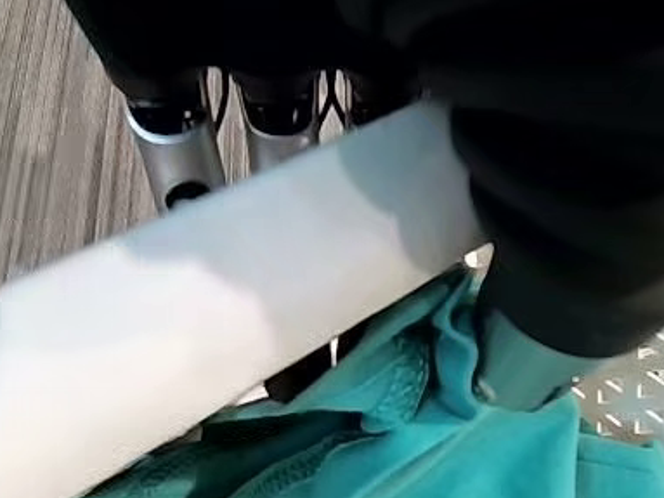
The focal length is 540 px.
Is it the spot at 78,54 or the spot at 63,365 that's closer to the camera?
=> spot at 63,365
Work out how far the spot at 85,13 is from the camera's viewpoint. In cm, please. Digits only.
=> 8.0
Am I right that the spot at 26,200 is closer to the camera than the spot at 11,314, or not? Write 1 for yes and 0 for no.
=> 0
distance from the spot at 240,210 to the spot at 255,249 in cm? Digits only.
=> 0.7
